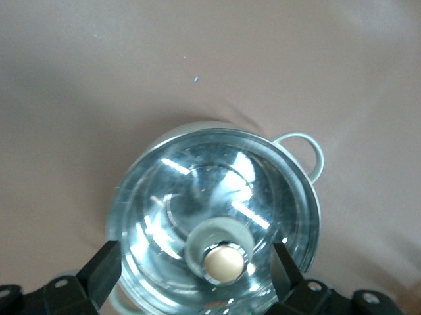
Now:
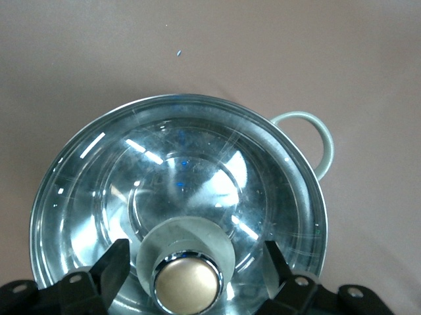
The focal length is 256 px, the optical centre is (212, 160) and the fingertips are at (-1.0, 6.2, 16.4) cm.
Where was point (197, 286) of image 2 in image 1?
[230, 264]
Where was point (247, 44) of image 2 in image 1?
[251, 66]
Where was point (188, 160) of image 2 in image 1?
[208, 169]
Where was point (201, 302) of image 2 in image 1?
[234, 274]
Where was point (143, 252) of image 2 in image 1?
[189, 244]
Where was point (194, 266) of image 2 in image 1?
[227, 251]
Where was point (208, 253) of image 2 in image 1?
[236, 242]
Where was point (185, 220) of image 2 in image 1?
[217, 219]
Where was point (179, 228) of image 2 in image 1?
[214, 225]
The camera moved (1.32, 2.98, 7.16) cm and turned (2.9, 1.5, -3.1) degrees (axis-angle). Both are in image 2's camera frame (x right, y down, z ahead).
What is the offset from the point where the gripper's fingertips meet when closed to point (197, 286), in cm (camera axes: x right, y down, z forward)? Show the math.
Same point in image 1: (230, 264)
Lens distortion: small
Corrected for the turn = (230, 264) rotated by (-2.9, -1.5, 3.1) degrees = (217, 280)
Shift in x = 217 - 197 = 20 px
Pixels from centre = 217 - 212 = 5 px
Depth = (focal length * move right - pixels from centre * move ahead) / shift = (256 * 1.32 - 5 * 7.16) / 20 = (337.92 - 35.8) / 20 = 302.12 / 20 = 15.1 cm
Right of the camera = (x - centre x) * depth / focal length = (197 - 212) * 15.1 / 256 = -0.9 cm
Down from the camera = (y - centre y) * depth / focal length = (286 - 160) * 15.1 / 256 = 7.4 cm
Offset = (right, down, depth) - fingertips = (-0.9, 7.4, 15.1) - (-1.0, 6.2, 16.4) = (0.1, 1.2, -1.3) cm
Would closing now pinch that exact spot? maybe
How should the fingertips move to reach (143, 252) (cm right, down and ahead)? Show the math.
Same point in image 1: (189, 244)
Lens distortion: small
Corrected for the turn = (189, 244) rotated by (-2.9, -1.5, 3.1) degrees = (177, 257)
Shift in x = 177 - 143 = 34 px
Pixels from centre = 177 - 212 = -35 px
Depth = (focal length * move right - pixels from centre * move ahead) / shift = (256 * 1.32 - (-35) * 7.16) / 34 = (337.92 - (-250.6)) / 34 = 588.52 / 34 = 17.3 cm
Right of the camera = (x - centre x) * depth / focal length = (143 - 212) * 17.3 / 256 = -4.7 cm
Down from the camera = (y - centre y) * depth / focal length = (252 - 160) * 17.3 / 256 = 6.2 cm
Offset = (right, down, depth) - fingertips = (-4.7, 6.2, 17.3) - (-1.0, 6.2, 16.4) = (-3.7, 0.0, 0.9) cm
Would closing now pinch that exact spot? maybe
